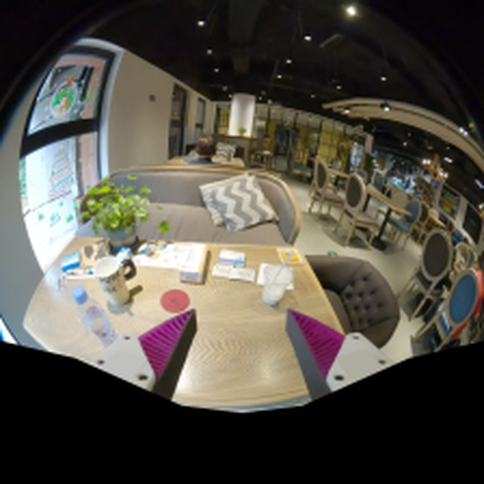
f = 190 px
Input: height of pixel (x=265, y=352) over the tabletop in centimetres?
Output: 0.0
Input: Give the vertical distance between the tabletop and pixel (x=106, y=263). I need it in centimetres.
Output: 11.8
